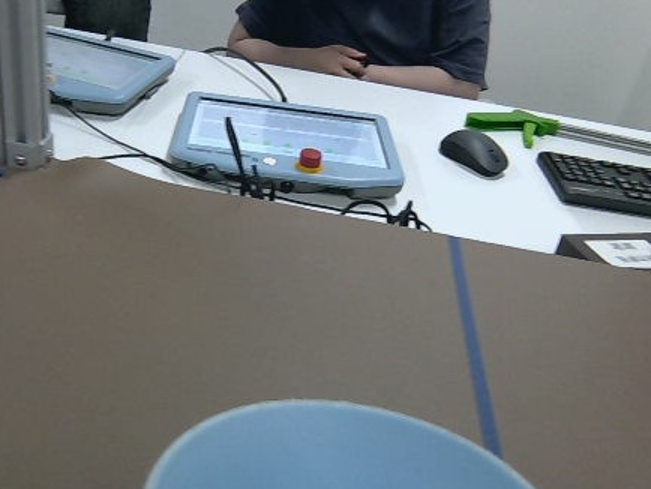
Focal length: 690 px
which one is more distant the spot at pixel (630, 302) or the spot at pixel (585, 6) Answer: The spot at pixel (585, 6)
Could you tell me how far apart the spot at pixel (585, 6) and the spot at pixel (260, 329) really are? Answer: Approx. 2.214 m
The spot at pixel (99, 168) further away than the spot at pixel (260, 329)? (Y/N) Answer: Y
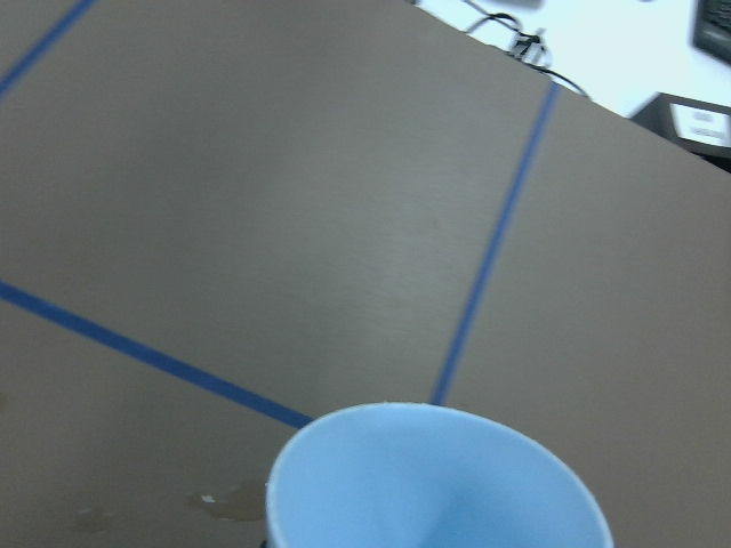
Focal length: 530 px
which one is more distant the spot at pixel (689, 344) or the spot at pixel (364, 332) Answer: The spot at pixel (689, 344)
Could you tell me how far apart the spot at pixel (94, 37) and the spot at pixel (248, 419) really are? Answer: Approx. 0.325 m
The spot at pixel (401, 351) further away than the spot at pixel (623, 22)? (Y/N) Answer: N
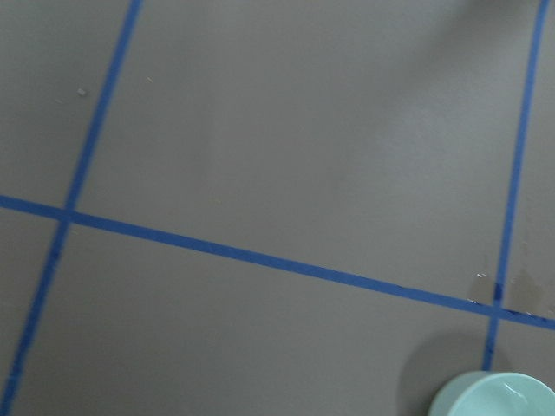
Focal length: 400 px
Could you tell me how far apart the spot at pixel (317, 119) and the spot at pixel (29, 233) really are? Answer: Approx. 0.270 m
